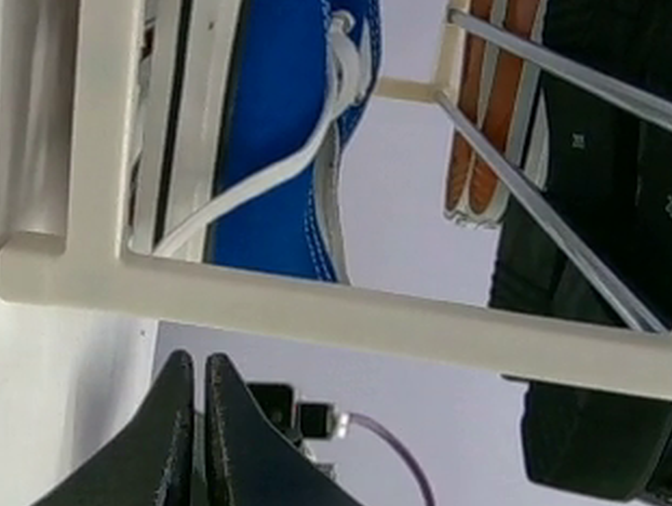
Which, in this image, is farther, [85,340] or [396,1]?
[396,1]

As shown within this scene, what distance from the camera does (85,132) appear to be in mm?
200

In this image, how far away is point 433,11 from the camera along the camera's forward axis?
0.802m

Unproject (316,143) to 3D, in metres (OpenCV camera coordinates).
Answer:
(-0.006, -0.032, 0.250)

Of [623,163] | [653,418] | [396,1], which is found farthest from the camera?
[396,1]

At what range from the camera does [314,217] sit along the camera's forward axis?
27.4 cm

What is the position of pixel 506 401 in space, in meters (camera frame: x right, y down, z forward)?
(0.164, 0.145, 0.858)

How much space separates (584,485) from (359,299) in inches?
5.63

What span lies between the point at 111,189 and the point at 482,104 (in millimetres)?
362

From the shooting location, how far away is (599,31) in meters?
0.366

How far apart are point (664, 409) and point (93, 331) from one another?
246mm

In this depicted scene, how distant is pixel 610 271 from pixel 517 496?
24.54 inches

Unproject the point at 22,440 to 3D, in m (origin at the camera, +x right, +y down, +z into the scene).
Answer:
(-0.108, 0.065, 0.280)

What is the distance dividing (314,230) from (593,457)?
4.94 inches

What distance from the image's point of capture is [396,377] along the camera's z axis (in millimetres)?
844

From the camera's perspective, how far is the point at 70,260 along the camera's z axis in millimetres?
210

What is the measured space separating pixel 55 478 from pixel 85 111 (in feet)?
0.693

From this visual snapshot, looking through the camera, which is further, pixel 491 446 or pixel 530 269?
pixel 491 446

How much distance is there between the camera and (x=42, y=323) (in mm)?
282

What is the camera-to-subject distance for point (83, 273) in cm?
21.1

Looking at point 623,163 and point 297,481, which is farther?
point 623,163

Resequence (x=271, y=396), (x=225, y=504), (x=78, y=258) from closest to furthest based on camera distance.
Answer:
(x=225, y=504) < (x=78, y=258) < (x=271, y=396)

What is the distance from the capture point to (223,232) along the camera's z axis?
0.252m
